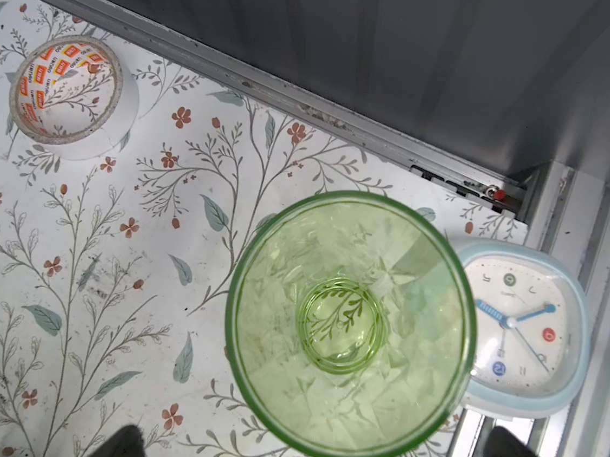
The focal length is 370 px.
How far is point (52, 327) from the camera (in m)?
0.265
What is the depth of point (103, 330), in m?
0.263
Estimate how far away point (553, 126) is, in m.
0.243
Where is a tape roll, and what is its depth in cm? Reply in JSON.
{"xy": [74, 100], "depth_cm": 30.6}
